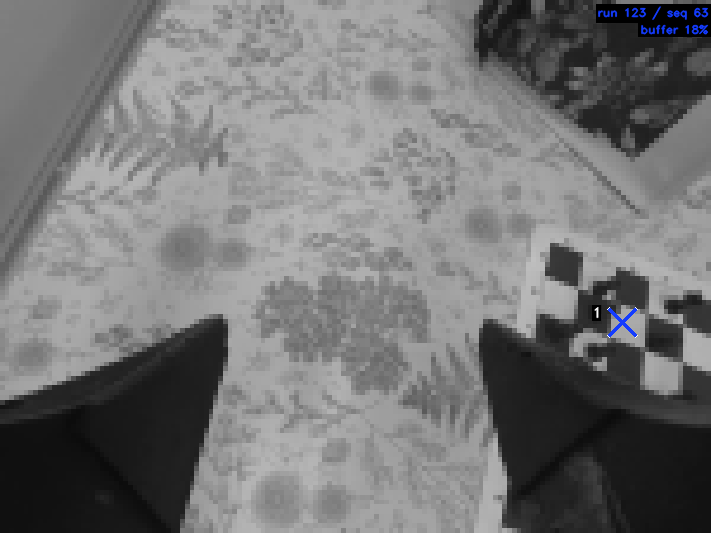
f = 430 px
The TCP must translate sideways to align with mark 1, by 258 millimeters to the right.
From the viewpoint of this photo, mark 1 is 416 millimeters away.
